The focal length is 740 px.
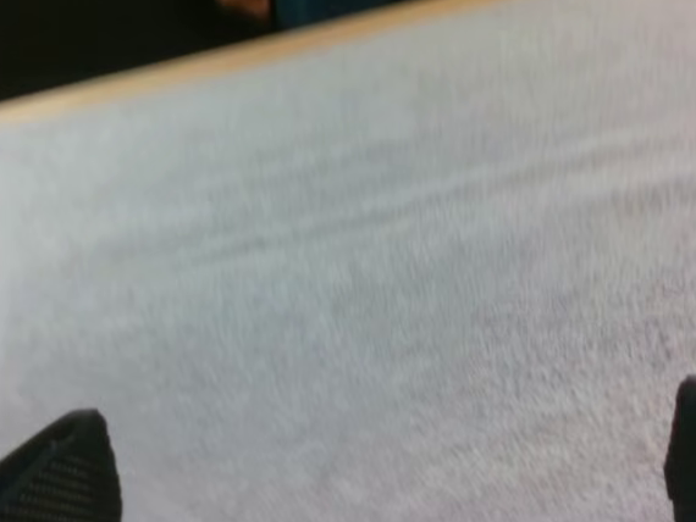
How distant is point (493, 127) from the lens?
1.741ft

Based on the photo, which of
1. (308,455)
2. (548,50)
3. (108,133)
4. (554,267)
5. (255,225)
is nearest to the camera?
(308,455)

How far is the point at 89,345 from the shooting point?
46.4 centimetres

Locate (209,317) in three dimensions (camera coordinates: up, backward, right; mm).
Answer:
(-35, -458, -85)

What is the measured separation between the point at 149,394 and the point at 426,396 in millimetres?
160

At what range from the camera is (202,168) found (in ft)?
1.889

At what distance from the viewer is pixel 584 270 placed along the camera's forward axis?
41.8 centimetres

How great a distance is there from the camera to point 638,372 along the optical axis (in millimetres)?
364

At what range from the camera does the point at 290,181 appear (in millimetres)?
540

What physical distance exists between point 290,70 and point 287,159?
5.12 inches

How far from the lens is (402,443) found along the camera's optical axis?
1.198 feet

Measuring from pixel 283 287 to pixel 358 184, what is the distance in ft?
0.330

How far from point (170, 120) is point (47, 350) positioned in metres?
0.247

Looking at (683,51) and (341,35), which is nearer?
(683,51)

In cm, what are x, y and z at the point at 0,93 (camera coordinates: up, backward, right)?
(24.5, -109.8, -50.7)

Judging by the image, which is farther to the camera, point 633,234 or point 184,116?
point 184,116

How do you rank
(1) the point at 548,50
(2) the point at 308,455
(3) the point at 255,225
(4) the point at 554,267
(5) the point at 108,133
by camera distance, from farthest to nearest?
(5) the point at 108,133 → (1) the point at 548,50 → (3) the point at 255,225 → (4) the point at 554,267 → (2) the point at 308,455

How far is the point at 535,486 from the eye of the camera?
1.097 ft

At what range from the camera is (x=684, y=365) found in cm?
36.1

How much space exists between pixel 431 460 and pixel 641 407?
0.332ft

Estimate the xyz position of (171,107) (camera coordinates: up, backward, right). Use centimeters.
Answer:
(13.3, -65.2, -15.3)

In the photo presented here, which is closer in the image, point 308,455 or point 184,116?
point 308,455

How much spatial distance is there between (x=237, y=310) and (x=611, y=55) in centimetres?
33.7
